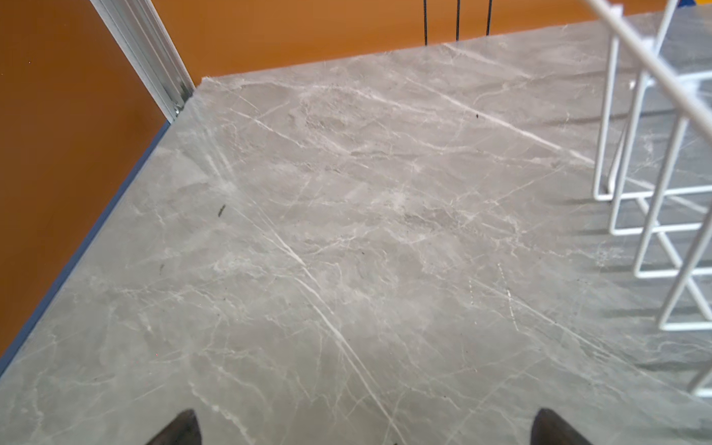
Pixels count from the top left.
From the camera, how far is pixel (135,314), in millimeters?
233 mm

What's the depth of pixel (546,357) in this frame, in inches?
6.5 in

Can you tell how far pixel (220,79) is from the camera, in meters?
0.446 m

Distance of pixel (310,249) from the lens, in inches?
9.4 in

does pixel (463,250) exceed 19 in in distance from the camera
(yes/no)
No

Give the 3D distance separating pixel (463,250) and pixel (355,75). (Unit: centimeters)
25.1 cm

